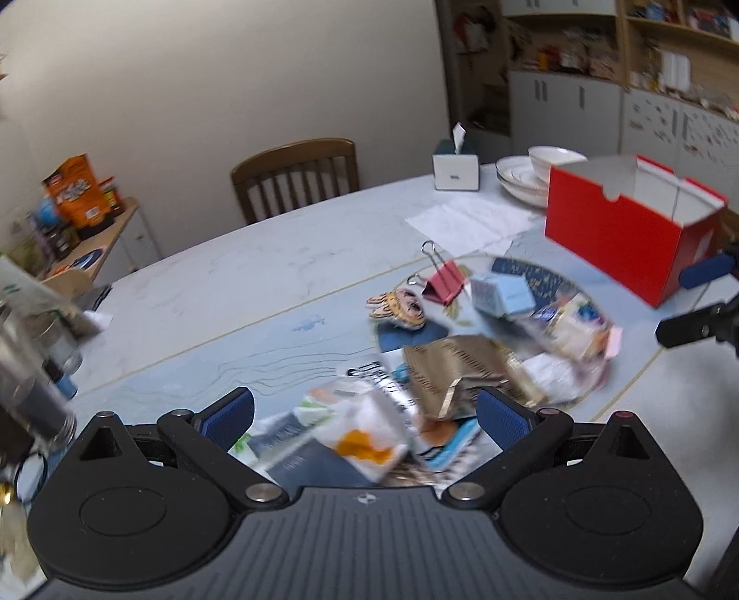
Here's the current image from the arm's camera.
**Distance from camera to the red box at 618,235: does it exceed 24 cm? True or false?**
true

**Could you check which is nearer to the camera, the snack packets at 369,416 or point 103,424? Use a full sentence.**
Looking at the snack packets at 369,416 and point 103,424, the camera sits closer to point 103,424.

**For this image, determine the depth of point 240,344. Use a full sentence.**
The distance between the lens and point 240,344 is 36.9 cm.

**Which of point 520,69 and point 238,384 is at the greater distance from the camera? Use a full sentence.**
In terms of distance to the camera, between point 520,69 and point 238,384 the larger belongs to point 520,69.

**i need the depth for point 191,38
Use a full sentence.**
The depth of point 191,38 is 78.2 cm.

**how far apart the snack packets at 369,416 and the red box at 618,235
Use a full sentence.**
A string stretched from the snack packets at 369,416 to the red box at 618,235 would measure 36.3 cm.

**From the camera, how far is point 567,282? Use a full sentence.**
Measured from the camera, point 567,282 is 37.0 cm away.

